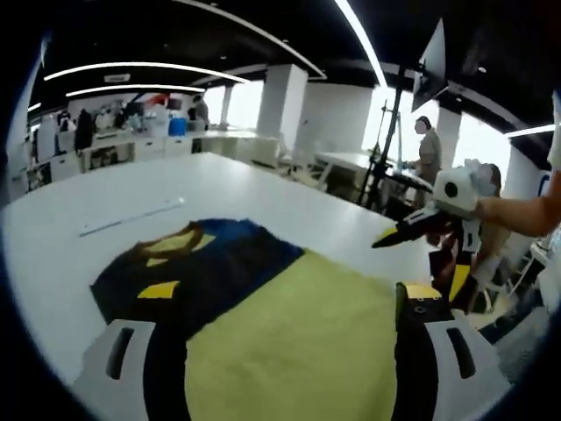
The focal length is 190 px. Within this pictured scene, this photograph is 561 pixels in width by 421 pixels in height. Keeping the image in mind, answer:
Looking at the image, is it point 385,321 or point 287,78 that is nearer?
point 385,321

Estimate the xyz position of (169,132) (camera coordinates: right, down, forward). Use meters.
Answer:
(-1.544, -0.974, 1.918)

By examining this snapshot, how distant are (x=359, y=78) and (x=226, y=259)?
525.0 centimetres

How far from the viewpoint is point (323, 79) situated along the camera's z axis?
427.0 centimetres

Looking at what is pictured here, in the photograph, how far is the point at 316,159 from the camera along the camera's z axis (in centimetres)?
231.7

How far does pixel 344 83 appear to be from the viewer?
402.4 centimetres

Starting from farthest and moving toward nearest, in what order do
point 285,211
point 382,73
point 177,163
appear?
point 382,73 > point 177,163 > point 285,211

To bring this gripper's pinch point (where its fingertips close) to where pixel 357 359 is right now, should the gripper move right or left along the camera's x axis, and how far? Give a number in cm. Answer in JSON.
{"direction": "right", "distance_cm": 8.0}

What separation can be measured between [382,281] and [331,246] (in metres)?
0.127

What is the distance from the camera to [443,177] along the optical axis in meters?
0.195

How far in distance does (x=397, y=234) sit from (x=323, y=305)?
0.151m

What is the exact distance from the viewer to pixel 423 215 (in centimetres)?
23.9

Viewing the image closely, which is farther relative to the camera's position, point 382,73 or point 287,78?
point 287,78

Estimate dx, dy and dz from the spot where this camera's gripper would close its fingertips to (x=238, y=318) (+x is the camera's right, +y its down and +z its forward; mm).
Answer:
(-55, 79, 58)

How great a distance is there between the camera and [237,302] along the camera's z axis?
20.4cm

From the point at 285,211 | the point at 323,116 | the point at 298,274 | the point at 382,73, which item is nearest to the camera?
the point at 298,274

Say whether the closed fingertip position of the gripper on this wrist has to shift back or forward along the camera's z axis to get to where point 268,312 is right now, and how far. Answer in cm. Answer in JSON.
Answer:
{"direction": "forward", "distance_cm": 7.7}

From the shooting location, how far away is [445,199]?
19.7cm

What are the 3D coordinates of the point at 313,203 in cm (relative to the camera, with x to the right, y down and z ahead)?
(7.6, -1.0, 56.7)

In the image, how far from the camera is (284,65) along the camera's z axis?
3.554 meters

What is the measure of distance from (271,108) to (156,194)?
14.125 ft

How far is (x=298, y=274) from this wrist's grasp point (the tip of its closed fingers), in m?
0.160

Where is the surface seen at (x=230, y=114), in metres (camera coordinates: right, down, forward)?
(-1.846, -2.969, 5.260)

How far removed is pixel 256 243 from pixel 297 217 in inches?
6.37

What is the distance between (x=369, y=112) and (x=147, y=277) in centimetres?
497.0

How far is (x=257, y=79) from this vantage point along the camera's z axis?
15.058 ft

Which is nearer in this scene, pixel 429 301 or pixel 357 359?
pixel 429 301
